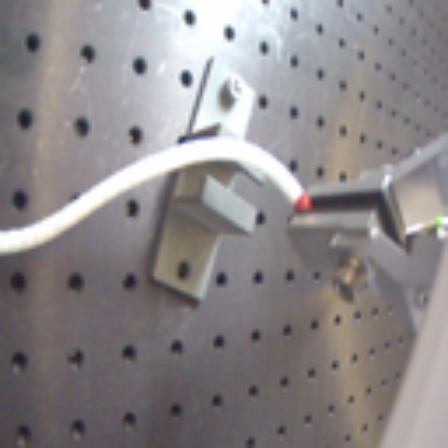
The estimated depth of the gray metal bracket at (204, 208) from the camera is 6.0 inches.
